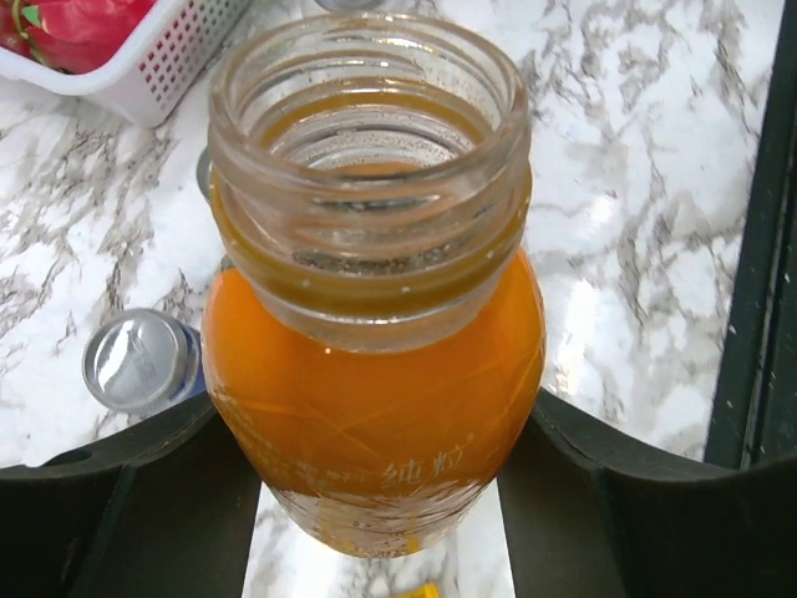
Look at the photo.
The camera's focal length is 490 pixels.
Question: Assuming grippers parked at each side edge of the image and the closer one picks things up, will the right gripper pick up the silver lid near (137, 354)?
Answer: no

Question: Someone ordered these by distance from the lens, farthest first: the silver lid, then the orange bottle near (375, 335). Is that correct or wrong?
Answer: correct

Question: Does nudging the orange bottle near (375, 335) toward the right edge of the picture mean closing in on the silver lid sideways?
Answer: no

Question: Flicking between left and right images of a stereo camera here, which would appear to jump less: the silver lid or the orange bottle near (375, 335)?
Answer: the silver lid

